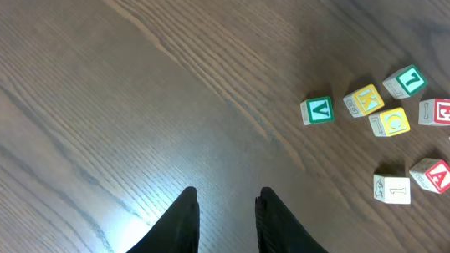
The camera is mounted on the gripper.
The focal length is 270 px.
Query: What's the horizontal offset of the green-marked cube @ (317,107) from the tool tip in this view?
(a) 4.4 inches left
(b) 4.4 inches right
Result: (b)
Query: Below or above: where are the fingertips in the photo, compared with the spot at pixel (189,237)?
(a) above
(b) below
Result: (a)
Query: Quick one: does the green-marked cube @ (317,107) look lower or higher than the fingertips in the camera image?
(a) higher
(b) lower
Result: (a)
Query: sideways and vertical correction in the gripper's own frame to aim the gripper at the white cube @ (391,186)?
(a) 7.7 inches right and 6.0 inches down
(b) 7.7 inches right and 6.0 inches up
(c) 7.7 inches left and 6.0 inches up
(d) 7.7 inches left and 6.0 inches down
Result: (a)
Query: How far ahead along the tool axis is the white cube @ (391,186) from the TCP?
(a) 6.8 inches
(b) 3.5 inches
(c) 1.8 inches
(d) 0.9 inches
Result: (a)
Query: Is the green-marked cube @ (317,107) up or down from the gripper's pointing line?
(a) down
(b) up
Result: (a)
